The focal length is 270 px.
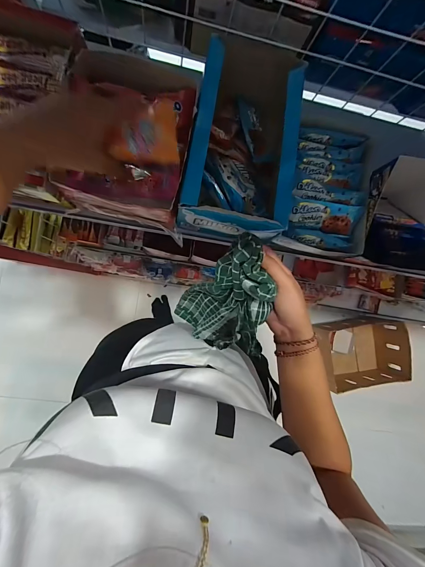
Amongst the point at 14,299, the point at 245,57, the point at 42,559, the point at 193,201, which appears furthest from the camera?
the point at 14,299

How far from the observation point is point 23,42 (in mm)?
348

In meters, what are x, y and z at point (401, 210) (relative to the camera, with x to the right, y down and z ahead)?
(0.326, -0.126, 0.470)

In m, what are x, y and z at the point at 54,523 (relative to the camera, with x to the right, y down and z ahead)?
(-0.090, 0.135, 0.152)

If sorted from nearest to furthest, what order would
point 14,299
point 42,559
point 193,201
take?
point 42,559, point 193,201, point 14,299

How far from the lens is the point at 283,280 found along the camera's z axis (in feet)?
1.057

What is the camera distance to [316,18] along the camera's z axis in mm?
372

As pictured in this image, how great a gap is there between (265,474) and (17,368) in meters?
1.442

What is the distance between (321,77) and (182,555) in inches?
24.49

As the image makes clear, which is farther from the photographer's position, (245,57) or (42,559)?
(245,57)

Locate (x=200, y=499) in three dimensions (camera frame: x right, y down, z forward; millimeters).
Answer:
(-9, 150, 188)

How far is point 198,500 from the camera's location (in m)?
0.187

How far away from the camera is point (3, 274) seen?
1.152 meters

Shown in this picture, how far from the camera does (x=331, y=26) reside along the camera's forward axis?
0.380m

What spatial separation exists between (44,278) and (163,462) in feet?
4.254

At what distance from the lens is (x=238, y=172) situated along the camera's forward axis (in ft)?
1.340

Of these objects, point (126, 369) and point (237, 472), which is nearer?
point (237, 472)

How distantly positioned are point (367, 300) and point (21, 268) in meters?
1.602

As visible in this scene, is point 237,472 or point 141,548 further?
point 237,472

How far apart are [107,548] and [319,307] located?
4.590 ft

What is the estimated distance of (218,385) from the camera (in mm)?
340

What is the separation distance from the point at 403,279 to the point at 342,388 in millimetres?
663

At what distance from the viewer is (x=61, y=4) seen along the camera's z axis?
0.395 m
